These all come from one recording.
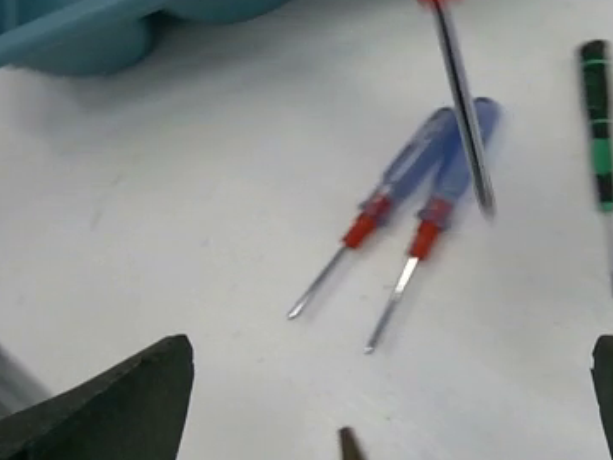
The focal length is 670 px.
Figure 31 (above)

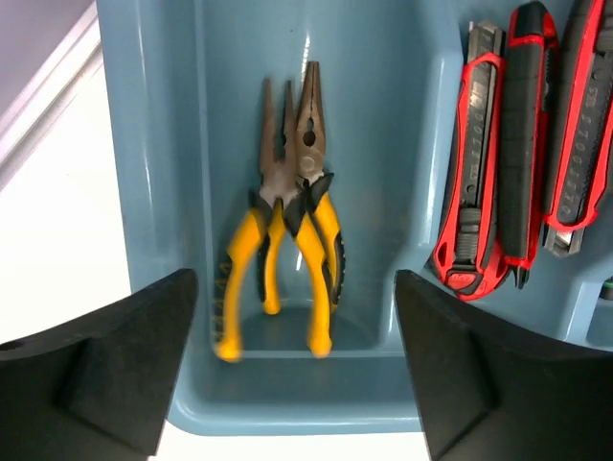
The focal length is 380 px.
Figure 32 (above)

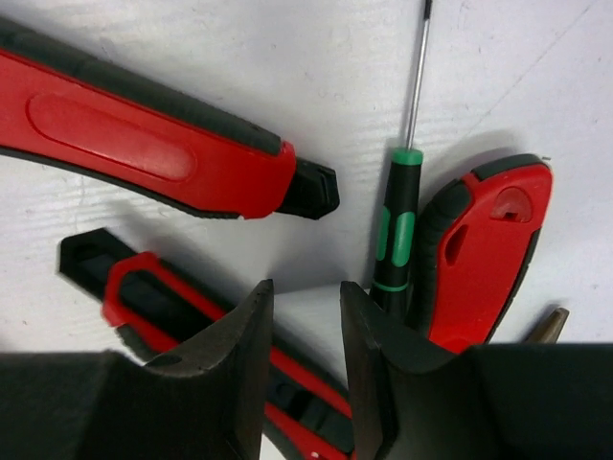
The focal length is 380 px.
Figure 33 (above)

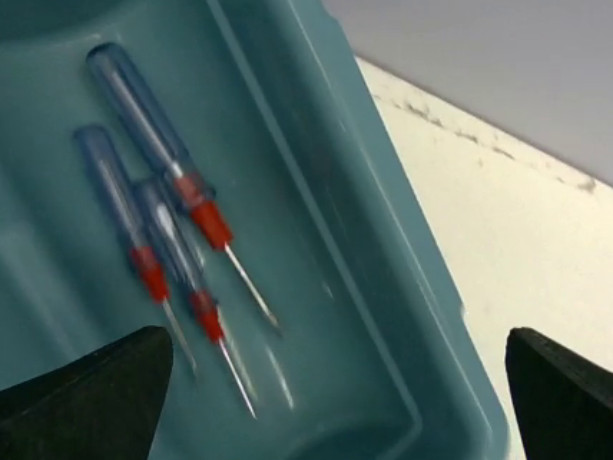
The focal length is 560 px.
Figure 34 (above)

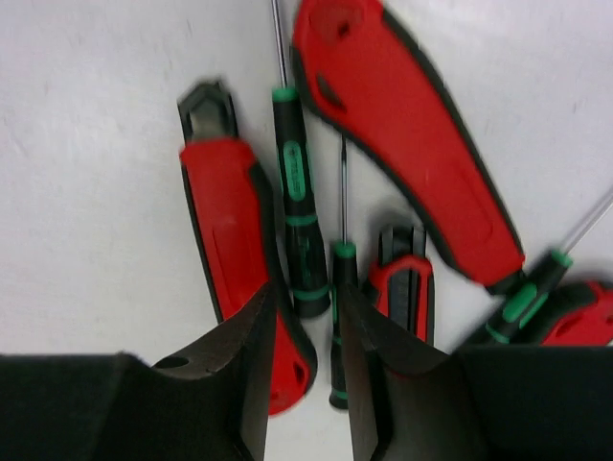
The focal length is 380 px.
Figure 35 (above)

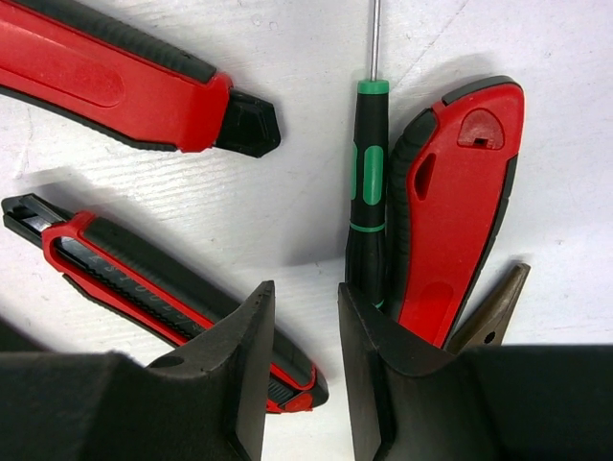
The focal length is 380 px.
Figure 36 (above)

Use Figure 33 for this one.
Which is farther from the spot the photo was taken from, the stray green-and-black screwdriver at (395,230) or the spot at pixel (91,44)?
The stray green-and-black screwdriver at (395,230).

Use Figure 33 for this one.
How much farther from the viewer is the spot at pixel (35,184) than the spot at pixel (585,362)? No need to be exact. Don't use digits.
Nine centimetres.

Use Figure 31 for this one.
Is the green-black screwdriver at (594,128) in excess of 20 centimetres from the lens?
Yep.

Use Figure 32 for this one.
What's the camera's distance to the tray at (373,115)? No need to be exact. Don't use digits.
Twenty-two centimetres.

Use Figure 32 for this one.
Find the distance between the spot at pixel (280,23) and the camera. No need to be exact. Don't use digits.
Twenty-one centimetres.

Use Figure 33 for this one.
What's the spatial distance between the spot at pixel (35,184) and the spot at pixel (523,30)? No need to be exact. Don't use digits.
Sixteen centimetres.

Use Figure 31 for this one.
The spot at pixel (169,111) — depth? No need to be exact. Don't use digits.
Fifty centimetres.

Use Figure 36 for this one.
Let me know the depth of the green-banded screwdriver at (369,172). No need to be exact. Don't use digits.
Thirteen centimetres.

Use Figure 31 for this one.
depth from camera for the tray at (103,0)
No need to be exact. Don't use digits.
Forty-two centimetres.

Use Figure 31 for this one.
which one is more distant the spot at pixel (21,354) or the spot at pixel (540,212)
The spot at pixel (21,354).

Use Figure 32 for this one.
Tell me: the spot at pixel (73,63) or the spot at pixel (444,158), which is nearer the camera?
The spot at pixel (444,158).

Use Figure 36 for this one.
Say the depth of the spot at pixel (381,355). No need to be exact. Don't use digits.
Eight centimetres.

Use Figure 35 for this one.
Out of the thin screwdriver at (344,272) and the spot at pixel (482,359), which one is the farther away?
The thin screwdriver at (344,272).

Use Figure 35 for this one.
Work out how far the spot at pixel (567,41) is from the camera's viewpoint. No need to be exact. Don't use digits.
Thirteen centimetres.

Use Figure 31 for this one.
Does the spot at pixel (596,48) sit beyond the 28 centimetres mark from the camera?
Yep.

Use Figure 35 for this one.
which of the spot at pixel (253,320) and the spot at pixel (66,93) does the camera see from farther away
The spot at pixel (66,93).

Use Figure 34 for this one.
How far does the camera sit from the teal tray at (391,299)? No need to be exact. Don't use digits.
Twenty-five centimetres.

